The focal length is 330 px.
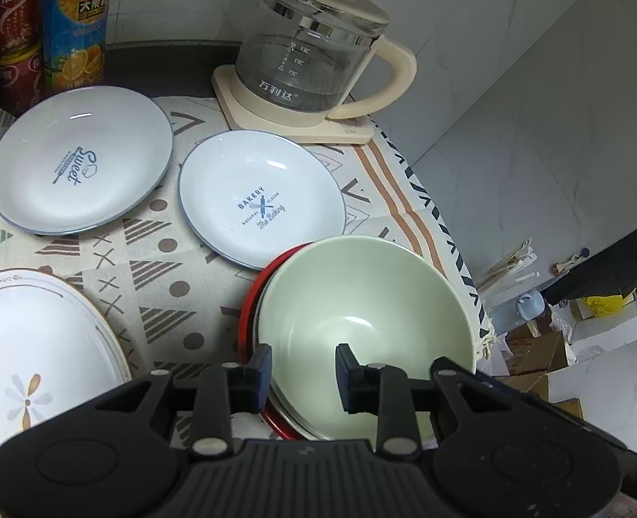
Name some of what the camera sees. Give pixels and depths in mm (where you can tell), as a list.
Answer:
- red bowl [250,315]
- glass kettle [308,66]
- patterned cloth [156,267]: 256 mm
- pale green bowl [361,306]: 253 mm
- flowered white plate [25,354]

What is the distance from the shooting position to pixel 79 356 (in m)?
0.184

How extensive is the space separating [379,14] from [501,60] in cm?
59.9

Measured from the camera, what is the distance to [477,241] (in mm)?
927

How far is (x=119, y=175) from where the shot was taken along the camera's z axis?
10.84 inches

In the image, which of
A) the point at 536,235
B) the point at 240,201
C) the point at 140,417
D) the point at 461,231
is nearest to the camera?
the point at 140,417

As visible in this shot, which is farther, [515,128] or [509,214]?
[509,214]

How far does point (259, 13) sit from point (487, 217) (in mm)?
844

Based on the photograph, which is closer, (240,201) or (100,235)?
(100,235)

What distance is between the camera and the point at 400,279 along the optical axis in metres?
0.243

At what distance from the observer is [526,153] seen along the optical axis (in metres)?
0.739

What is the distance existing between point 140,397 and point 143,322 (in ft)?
0.589

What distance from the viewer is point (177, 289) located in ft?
0.841

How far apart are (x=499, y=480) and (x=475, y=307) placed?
41.7cm

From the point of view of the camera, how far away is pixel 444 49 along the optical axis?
22.00 inches

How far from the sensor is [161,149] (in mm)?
283

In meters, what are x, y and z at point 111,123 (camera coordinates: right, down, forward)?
(-0.228, -0.154, 0.286)

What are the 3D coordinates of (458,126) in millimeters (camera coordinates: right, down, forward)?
(424, -402, 858)
